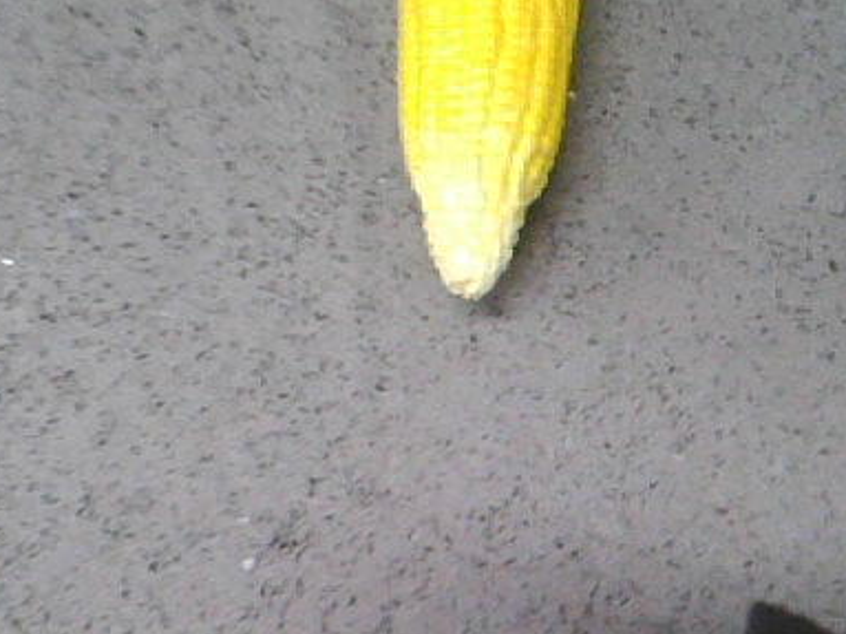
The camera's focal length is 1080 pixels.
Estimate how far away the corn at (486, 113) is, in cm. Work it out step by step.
Physical span ~ 4.1 cm
Edge pixels: (400, 113), (564, 113)
Apparent span = 564 - 400 = 164 px
Distance from the camera = focal length * physical span / apparent span = 1080 * 4.1 / 164 = 27.0 cm
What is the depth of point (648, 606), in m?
0.251
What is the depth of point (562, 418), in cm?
26.9
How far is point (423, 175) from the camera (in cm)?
26.4
